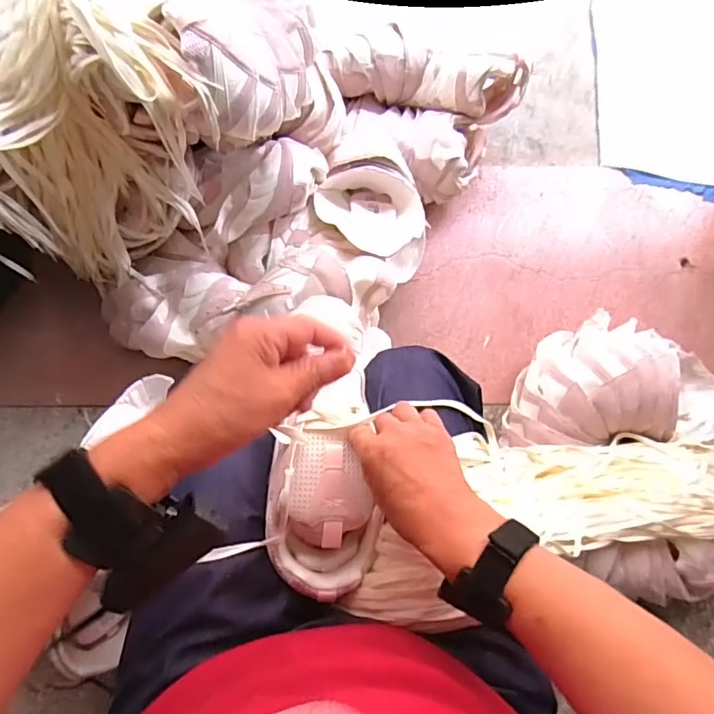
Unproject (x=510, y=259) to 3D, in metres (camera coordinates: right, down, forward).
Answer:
(0.303, -0.191, 0.993)

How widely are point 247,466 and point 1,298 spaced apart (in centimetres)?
71.7

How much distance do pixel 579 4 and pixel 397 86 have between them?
64.7cm

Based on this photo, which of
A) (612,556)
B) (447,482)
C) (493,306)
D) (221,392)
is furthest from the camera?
(493,306)

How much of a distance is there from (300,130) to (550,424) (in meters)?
0.62

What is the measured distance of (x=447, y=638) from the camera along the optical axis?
406 millimetres

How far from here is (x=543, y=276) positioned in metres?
0.99

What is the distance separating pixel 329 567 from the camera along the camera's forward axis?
1.465 feet

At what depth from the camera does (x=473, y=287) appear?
0.97 meters

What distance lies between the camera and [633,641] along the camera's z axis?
0.838ft

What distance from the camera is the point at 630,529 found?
716 mm

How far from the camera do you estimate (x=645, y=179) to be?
3.459 feet

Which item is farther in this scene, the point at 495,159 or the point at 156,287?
the point at 495,159

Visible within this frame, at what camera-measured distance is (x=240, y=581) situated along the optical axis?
0.41 m

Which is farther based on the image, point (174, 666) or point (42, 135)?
point (42, 135)

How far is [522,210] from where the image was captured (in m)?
1.02

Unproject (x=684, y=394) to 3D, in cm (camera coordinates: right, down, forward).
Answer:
(59.3, 6.8, 91.2)

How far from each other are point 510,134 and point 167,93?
793 mm

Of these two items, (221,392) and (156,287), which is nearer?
(221,392)

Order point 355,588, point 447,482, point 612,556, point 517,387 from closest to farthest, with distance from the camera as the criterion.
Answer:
point 447,482 < point 355,588 < point 612,556 < point 517,387

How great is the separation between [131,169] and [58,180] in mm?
92

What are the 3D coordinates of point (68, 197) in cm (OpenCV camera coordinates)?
(-39.6, -21.8, 69.1)

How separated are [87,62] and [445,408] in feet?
1.73
